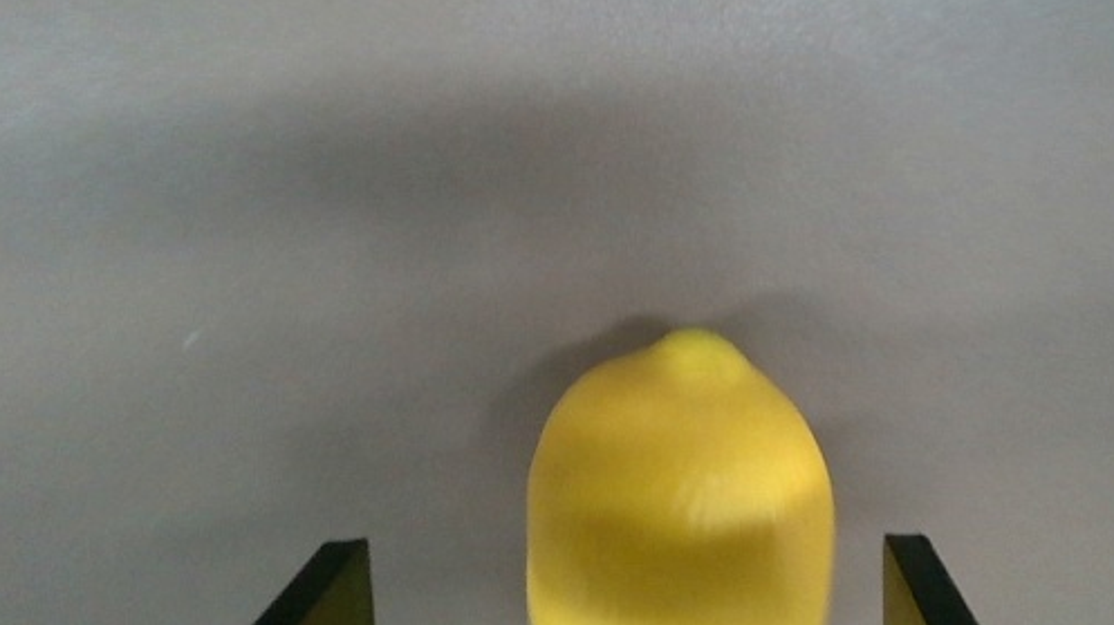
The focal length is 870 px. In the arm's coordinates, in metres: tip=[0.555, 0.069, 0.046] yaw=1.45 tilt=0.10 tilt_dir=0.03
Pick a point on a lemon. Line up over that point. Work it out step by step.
Lemon: at (682, 496)
Spot straight below the gripper: (627, 552)
Error right in the image ~ 0.011 m
Error up in the image ~ 0.011 m
Image right, in the arm's axes = (cos(yaw), sin(yaw)) = (cos(1.45), sin(1.45)) = (0.121, 0.993)
Image up, in the arm's axes = (-sin(yaw), cos(yaw)) = (-0.993, 0.121)
Move = error right * image right + error up * image up = 0.011 * (0.121, 0.993) + 0.011 * (-0.993, 0.121) = (-0.010, 0.012) m
New position = tip + move = (0.555, 0.069) + (-0.010, 0.012) = (0.545, 0.081) m
Distance to move = sqrt((-0.010)**2 + 0.012**2) = 0.016 m
Lined up before the move (within 0.02 m)? 0.016 < 0.02, so yes
